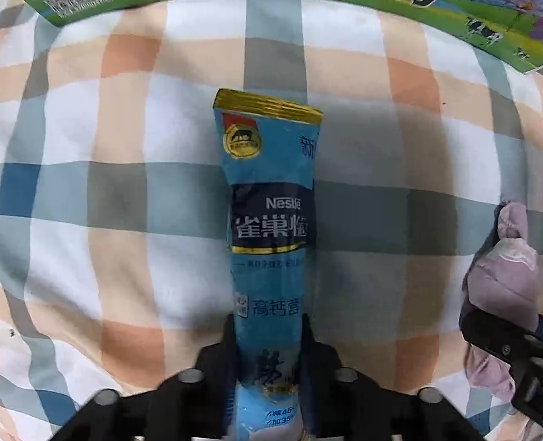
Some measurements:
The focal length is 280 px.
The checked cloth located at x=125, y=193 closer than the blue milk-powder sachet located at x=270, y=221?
No
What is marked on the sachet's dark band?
It has white Nestlé lettering above large Chinese characters.
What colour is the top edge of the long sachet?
Yellow-gold
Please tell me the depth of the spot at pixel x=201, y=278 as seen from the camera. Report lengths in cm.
11.3 cm
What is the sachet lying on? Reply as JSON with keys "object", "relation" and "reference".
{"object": "sachet", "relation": "on", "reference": "checked cloth"}
